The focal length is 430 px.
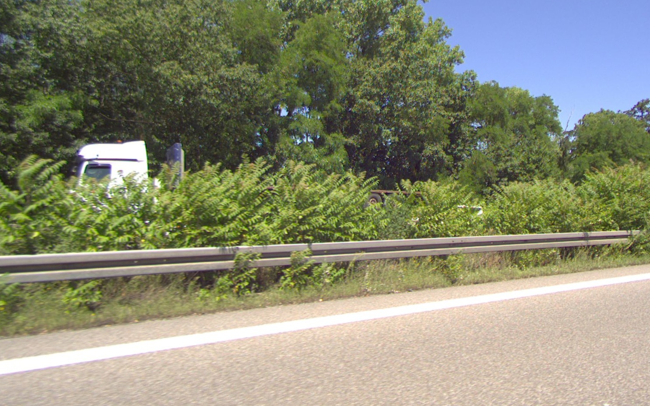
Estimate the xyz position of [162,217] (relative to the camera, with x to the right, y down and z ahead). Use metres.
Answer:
(-2.46, 0.21, 6.75)

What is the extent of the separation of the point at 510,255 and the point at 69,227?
26.2ft

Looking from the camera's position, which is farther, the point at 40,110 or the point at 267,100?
the point at 267,100

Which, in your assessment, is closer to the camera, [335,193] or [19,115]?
[335,193]

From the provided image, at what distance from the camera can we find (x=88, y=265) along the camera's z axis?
527cm

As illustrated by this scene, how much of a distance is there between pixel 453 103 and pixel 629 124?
30.1 metres

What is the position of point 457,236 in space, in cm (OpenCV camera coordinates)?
(245, 58, 783)

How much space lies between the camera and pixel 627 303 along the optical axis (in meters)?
5.98

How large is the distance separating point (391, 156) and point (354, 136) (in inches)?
170

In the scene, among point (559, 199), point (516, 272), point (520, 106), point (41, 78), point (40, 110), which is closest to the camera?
point (516, 272)

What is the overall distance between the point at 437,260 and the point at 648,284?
3689 millimetres

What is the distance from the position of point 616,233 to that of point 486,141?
3985cm

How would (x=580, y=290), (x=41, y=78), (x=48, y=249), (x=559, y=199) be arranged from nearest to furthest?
(x=48, y=249) < (x=580, y=290) < (x=559, y=199) < (x=41, y=78)

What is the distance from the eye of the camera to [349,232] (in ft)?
24.1

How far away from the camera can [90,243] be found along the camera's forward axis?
5977 millimetres

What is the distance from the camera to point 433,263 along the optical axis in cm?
767

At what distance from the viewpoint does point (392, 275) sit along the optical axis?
7038 millimetres

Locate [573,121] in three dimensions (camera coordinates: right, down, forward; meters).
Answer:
(43.08, -13.54, 71.73)

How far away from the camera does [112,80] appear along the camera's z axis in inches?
1226

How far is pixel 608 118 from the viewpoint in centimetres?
6595

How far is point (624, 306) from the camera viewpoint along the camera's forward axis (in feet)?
18.6

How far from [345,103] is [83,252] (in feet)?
111
